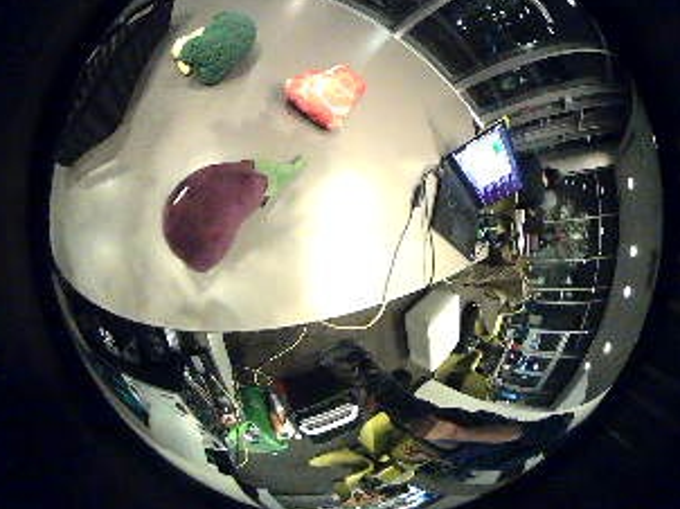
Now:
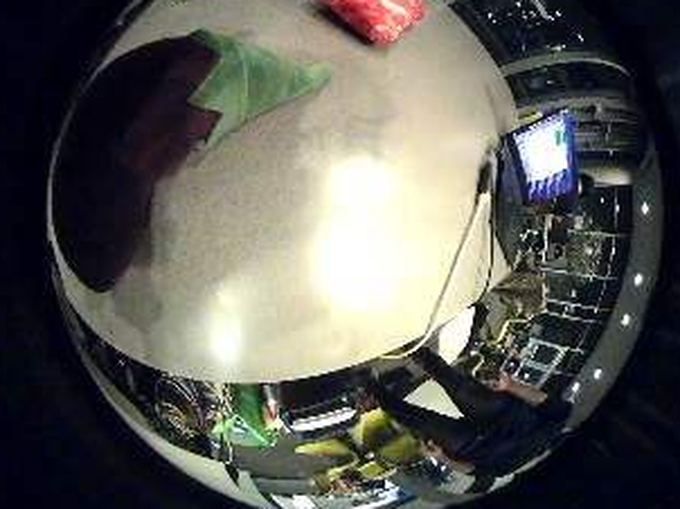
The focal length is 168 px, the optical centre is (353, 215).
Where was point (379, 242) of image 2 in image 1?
[338, 242]
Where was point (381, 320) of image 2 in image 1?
[346, 287]
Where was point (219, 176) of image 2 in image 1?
[263, 216]
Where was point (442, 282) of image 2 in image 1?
[388, 267]
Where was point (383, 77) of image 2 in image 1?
[336, 152]
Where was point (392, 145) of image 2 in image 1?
[342, 192]
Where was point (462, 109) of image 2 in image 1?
[398, 151]
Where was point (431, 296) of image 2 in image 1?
[380, 275]
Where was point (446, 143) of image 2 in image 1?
[381, 180]
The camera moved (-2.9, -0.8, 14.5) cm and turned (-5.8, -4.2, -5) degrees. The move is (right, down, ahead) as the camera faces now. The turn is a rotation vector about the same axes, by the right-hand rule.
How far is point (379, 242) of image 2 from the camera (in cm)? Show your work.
Match in image 1: (338, 242)
Lens distortion: small
With the camera's turn undone = (338, 242) rotated by (5.8, 4.2, 5) degrees = (349, 224)
Disparity in x = 349 - 379 = -30 px
Pixels from centre = 349 - 353 = -4 px
Depth = (focal length * move right - pixels from centre * move ahead) / disparity = (168 * (-2.9) - (-4) * 14.5) / (-30) = (-487.2 - (-58)) / (-30) = -429.2 / (-30) = 14.3 cm
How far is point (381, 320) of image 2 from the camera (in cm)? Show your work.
Match in image 1: (346, 287)
Lens distortion: too large to triangulate
Estimated depth ≈ 14.9 cm
